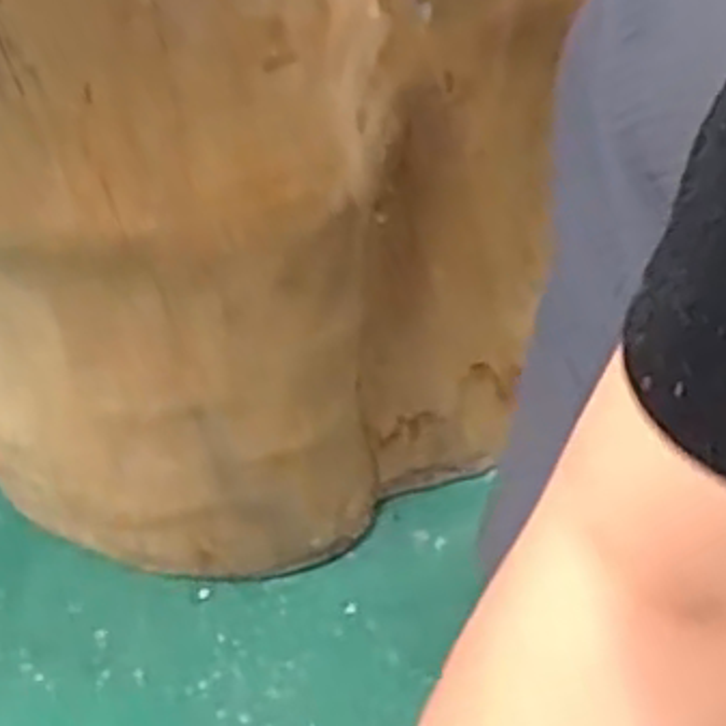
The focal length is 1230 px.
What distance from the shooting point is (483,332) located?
66.1cm

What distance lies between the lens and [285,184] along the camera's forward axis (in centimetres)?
50.9

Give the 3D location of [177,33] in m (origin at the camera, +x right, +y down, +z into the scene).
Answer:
(-0.065, -0.117, 0.443)

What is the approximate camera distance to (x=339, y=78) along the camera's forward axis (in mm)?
489

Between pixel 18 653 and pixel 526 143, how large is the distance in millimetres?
366

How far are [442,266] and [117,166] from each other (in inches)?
7.58

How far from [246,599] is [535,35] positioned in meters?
0.331

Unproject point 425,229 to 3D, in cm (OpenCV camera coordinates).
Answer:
(3.1, -6.6, 60.4)

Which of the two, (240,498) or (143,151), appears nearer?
(143,151)

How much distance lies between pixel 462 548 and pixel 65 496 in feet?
0.704

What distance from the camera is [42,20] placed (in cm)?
43.8

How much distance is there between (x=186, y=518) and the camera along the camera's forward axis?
25.32 inches

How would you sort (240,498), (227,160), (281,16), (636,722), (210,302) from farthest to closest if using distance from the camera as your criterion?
1. (240,498)
2. (210,302)
3. (227,160)
4. (281,16)
5. (636,722)

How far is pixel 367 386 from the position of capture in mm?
660

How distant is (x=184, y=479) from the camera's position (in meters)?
0.627

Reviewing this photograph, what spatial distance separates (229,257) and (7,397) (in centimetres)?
15.7

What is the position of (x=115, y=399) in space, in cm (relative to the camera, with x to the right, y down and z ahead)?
(-11.6, 1.7, 59.5)

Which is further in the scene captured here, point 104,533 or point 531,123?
point 104,533

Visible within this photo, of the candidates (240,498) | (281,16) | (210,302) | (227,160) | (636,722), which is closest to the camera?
(636,722)

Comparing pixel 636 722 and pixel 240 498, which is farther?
pixel 240 498

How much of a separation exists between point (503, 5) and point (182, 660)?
0.363m

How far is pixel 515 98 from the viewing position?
55.7 cm

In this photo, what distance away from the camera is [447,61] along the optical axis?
1.755ft
